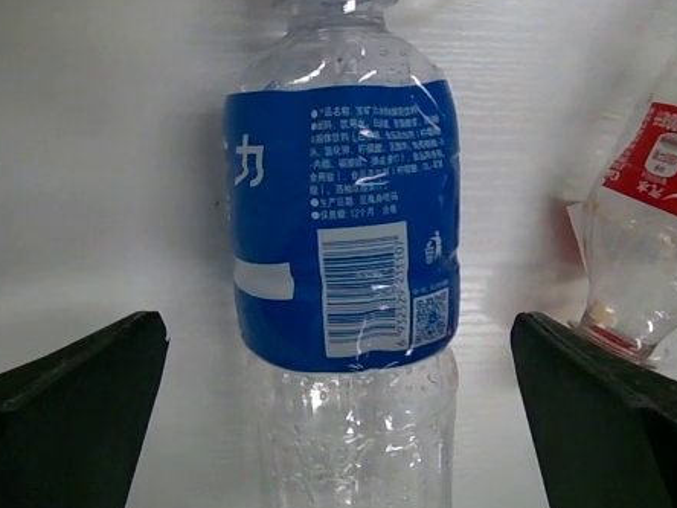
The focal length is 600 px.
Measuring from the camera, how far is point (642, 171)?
0.601 ft

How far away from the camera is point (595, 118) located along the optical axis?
213mm

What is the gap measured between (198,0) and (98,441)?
4.85 inches

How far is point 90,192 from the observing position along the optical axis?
18.1 centimetres

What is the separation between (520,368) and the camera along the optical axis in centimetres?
14.6

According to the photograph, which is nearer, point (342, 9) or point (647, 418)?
point (647, 418)

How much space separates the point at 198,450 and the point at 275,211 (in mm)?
114

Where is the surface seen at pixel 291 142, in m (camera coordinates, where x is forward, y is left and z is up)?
(0.138, 0.011, 0.026)

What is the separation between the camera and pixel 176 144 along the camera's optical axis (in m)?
0.183

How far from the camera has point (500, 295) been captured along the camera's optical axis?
22.5 cm

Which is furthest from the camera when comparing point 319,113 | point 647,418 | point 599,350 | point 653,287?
point 653,287

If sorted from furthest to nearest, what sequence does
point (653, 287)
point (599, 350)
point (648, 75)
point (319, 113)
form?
point (648, 75), point (653, 287), point (319, 113), point (599, 350)

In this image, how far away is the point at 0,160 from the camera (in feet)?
0.568

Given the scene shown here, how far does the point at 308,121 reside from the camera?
0.449 feet

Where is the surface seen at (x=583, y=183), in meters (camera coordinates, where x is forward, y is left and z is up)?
(0.220, -0.092, 0.026)

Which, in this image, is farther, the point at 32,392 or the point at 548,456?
the point at 548,456

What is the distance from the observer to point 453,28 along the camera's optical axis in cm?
19.2

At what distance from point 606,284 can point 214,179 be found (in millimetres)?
134

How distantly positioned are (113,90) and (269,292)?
0.259ft

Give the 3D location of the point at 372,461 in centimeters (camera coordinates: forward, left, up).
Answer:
(16.3, -1.0, -5.7)

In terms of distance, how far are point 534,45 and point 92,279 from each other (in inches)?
6.46

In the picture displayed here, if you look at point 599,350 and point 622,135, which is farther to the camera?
point 622,135

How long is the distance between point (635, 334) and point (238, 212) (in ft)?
0.457
